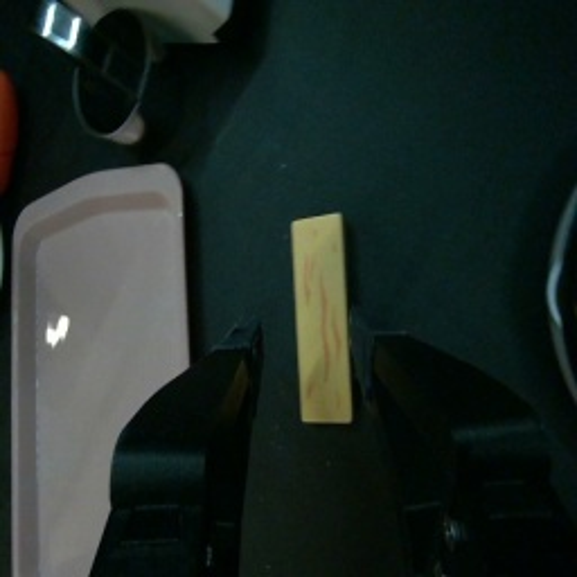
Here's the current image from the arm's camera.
**Question:** Please report the distance between the lens and point 192,551. No need to be exact.
**Answer:** around 6 cm

**Question:** In three-dimensional space, how far apart are point 289,296 and point 515,524? No need to be exact.
**Answer:** around 13 cm

**Question:** Quick one: depth of point 515,524? No need to be exact.
**Answer:** around 7 cm

**Question:** Please compute the straight-line distance between point 109,539 and point 553,503. No need to be exact.
**Answer:** around 9 cm

